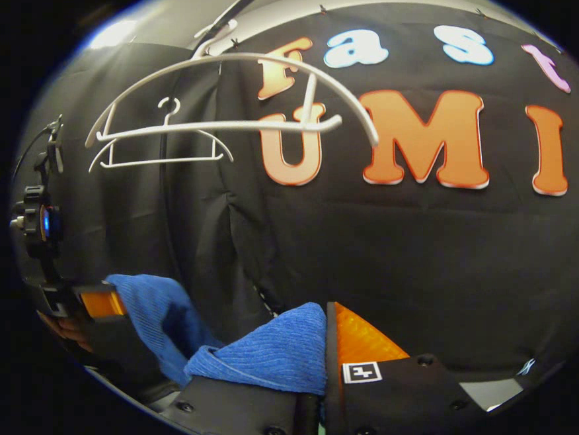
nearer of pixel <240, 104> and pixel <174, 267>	pixel <174, 267>
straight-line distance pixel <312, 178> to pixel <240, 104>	55.5 centimeters
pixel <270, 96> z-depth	71.1 centimeters
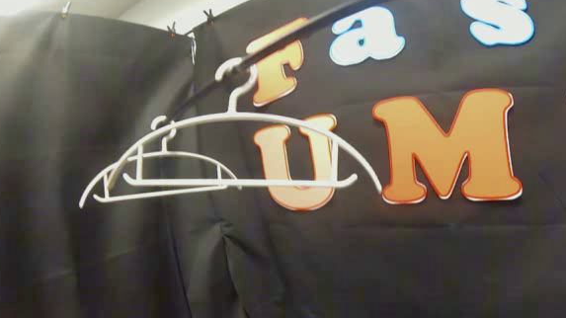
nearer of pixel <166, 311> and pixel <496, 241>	pixel <496, 241>
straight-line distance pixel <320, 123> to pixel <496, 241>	61.7 centimeters
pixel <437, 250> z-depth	69.3 centimeters
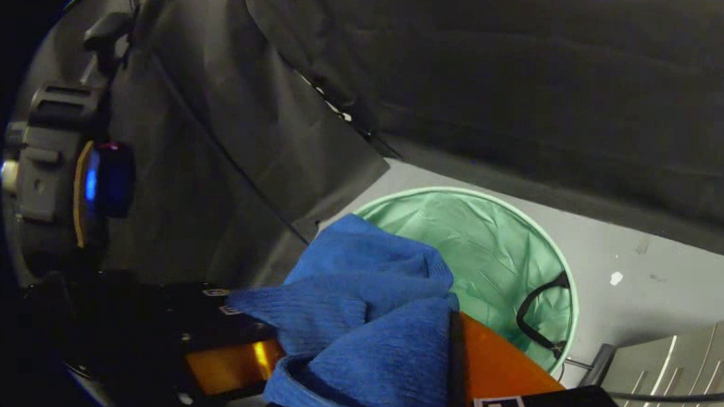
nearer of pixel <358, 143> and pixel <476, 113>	pixel <476, 113>
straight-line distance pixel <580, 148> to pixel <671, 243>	60.6 centimeters
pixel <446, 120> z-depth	73.8 centimeters
